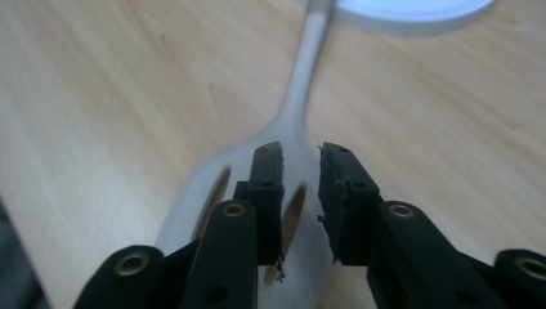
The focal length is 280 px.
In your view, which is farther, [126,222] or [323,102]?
[323,102]

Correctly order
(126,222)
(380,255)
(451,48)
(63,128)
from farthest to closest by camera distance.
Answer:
(451,48), (63,128), (126,222), (380,255)

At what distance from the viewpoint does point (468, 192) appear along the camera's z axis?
15.6 centimetres

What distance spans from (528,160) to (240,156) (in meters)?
0.17

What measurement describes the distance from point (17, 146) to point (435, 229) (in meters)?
0.21

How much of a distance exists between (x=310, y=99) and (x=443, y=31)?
12.5 cm

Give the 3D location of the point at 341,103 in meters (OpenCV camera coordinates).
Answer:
(0.044, -0.032, 0.179)

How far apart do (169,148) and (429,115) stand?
162 mm

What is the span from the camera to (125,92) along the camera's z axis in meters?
0.18

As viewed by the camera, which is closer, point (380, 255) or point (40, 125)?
point (380, 255)

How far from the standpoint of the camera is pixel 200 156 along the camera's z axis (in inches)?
6.26

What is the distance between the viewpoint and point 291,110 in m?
0.17

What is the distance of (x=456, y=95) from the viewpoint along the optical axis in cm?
18.6

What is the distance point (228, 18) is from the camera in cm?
21.0

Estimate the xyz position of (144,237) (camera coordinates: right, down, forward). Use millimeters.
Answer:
(-63, 41, 138)

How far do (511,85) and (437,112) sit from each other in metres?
0.07

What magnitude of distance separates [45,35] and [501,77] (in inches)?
12.67

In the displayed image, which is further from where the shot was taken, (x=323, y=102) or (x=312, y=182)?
(x=323, y=102)

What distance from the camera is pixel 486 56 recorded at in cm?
20.4

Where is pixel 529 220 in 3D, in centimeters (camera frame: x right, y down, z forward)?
(13.9, 3.6, 15.0)

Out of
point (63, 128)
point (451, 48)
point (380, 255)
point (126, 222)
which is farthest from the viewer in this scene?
point (451, 48)

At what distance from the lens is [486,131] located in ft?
0.57

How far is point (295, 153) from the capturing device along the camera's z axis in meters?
0.16
